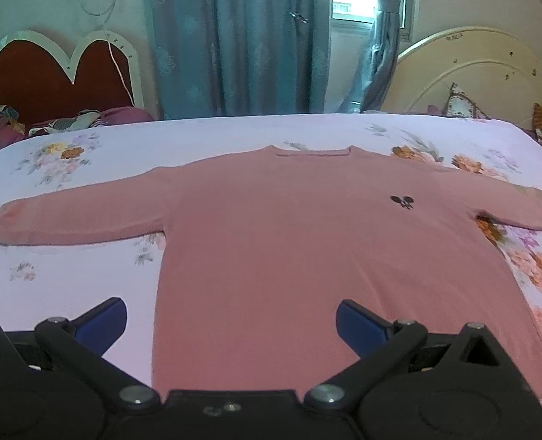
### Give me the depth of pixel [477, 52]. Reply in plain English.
That's 4.6 feet.

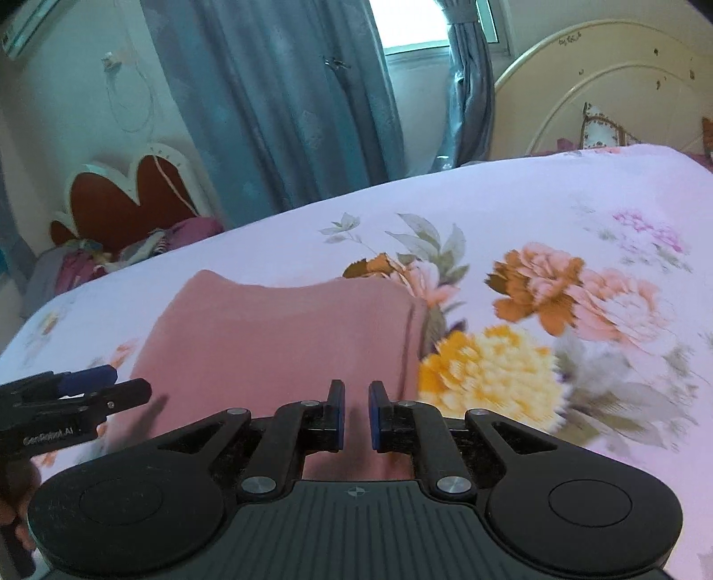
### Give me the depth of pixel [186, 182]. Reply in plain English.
That's 4.4 feet.

